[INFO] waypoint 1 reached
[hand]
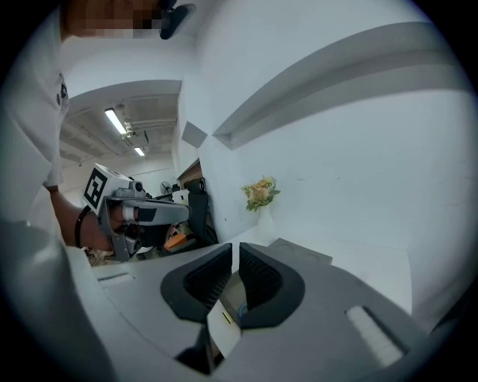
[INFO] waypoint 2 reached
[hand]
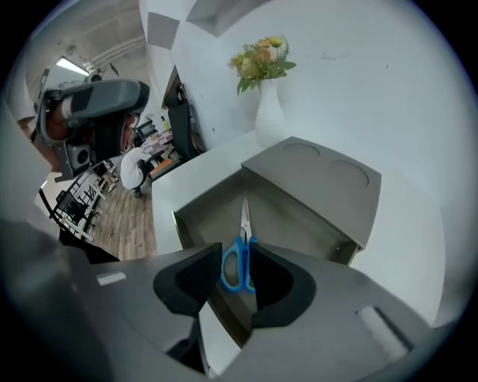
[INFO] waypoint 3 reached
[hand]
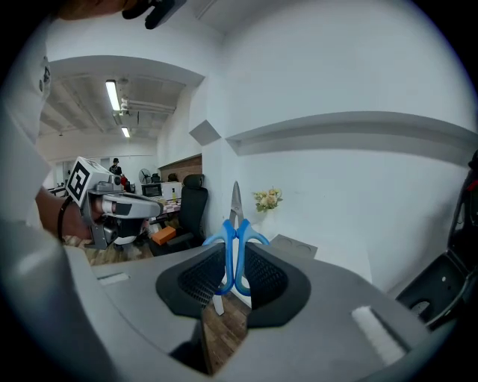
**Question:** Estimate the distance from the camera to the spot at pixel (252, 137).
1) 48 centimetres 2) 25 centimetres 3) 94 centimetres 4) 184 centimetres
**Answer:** 3

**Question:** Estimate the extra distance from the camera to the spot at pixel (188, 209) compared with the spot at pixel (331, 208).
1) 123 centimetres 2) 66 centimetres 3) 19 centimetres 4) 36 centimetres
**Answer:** 2

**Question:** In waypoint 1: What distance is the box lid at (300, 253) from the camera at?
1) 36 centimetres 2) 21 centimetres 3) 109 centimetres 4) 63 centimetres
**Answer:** 1

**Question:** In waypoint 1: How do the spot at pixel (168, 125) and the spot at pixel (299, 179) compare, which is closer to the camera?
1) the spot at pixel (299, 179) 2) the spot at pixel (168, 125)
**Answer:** 1

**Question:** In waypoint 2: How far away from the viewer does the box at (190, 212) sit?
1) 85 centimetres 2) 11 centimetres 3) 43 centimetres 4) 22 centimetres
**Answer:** 4

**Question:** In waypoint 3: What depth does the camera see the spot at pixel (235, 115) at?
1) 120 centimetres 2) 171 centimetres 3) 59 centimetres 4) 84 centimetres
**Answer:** 4

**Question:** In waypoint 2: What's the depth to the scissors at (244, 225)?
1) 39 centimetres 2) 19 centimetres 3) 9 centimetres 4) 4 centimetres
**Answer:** 2

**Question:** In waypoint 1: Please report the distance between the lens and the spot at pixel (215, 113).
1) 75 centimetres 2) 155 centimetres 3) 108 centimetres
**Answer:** 1

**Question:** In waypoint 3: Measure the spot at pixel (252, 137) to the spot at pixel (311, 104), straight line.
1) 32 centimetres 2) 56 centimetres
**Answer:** 2

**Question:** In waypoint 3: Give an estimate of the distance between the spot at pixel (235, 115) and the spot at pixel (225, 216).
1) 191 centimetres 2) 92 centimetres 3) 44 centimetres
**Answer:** 2

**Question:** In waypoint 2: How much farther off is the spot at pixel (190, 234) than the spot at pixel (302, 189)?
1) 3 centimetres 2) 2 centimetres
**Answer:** 1

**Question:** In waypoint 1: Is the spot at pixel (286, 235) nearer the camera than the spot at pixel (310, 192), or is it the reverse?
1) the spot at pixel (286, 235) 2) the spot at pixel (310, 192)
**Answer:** 2

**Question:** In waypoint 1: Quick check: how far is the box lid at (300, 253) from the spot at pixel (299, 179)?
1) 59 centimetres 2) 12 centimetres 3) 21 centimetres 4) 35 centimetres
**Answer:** 4

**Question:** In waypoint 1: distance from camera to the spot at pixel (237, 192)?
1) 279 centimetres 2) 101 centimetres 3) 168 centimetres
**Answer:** 2

